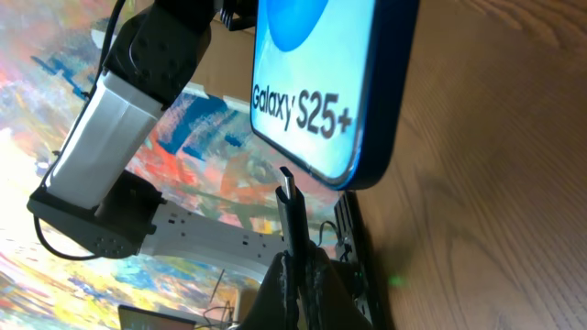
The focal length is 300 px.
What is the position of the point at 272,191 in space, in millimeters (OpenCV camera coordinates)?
(-68, 106, 1152)

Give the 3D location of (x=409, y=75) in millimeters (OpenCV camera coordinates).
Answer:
(223, -165, 555)

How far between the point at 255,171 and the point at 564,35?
2.990ft

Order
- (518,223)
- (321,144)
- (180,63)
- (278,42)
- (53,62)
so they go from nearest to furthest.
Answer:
(321,144) → (278,42) → (180,63) → (518,223) → (53,62)

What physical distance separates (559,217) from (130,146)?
0.392 metres

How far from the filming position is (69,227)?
0.318 meters

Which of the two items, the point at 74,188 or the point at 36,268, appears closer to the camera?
the point at 74,188

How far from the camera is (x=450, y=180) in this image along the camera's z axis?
0.391m

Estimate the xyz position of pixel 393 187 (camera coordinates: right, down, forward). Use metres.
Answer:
(0.177, 0.041, 0.514)

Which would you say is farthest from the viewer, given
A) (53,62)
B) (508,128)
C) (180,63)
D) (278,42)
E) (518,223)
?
(53,62)

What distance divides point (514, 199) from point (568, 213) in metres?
0.050

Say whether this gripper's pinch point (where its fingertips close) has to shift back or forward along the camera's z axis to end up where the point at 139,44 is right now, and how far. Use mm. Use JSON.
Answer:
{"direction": "forward", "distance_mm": 125}

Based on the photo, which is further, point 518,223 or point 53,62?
point 53,62

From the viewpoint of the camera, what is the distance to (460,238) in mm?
352

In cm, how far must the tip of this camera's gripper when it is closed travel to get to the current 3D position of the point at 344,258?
48.5

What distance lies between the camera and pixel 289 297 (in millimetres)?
71

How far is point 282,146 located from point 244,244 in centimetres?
37.0

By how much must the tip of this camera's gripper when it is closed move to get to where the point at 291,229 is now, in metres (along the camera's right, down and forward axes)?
(0.000, -0.015, -0.005)

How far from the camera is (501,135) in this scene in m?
0.336

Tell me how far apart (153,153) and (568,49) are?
3.561ft

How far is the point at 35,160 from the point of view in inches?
42.53

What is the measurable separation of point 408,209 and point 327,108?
1.448ft

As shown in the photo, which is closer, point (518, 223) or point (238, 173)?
point (518, 223)

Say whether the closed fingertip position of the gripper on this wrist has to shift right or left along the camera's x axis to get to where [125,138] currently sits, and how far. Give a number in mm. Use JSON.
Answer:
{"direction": "left", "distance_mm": 150}

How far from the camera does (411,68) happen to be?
0.559 m

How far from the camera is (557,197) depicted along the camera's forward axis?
0.871 feet

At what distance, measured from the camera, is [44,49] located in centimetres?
84.3
